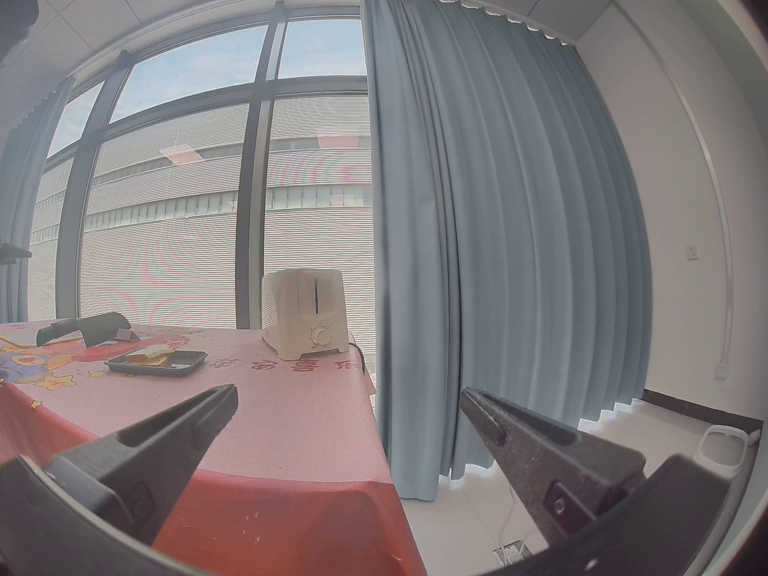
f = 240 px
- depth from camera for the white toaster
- 41.9 cm
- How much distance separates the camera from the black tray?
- 34.2 cm
